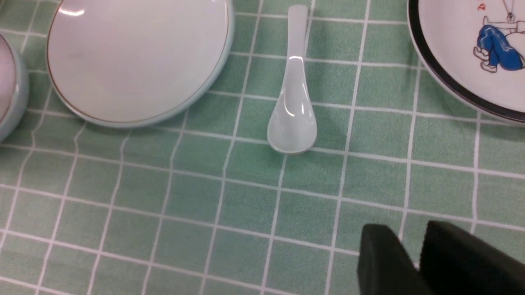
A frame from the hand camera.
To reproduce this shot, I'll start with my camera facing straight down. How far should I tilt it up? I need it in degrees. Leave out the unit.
18
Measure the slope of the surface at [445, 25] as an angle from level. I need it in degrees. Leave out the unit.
15
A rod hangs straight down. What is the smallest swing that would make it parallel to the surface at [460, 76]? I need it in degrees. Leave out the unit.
55
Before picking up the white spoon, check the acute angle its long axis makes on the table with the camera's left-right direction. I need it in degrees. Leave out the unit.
89
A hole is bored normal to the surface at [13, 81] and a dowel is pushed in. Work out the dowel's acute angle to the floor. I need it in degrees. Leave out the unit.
89
